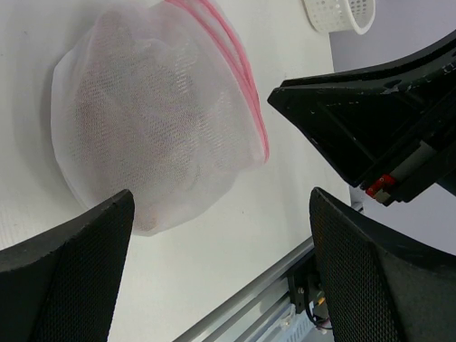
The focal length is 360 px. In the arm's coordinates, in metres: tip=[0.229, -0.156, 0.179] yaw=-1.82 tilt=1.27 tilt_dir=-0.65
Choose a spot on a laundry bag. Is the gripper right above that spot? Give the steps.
Laundry bag: at (156, 114)
Going straight down, the gripper lands at: (32, 204)
Gap right in the picture ≈ 0.037 m
Gap up in the picture ≈ 0.059 m
Picture right, in the arm's axes = (cos(yaw), sin(yaw)) = (cos(-1.82), sin(-1.82)) = (-0.247, -0.969)
Picture up, in the arm's axes = (-sin(yaw), cos(yaw)) = (0.969, -0.247)
Move = gap right × picture right + gap up × picture up = 0.037 × (-0.247, -0.969) + 0.059 × (0.969, -0.247) = (0.048, -0.050) m
Target = tip + move = (0.229, -0.156) + (0.048, -0.050) = (0.277, -0.206) m
Length of the move = √(0.048² + (-0.050)²) = 0.069 m
Lined up (within 0.02 m)? 0.069 ≥ 0.02, so no
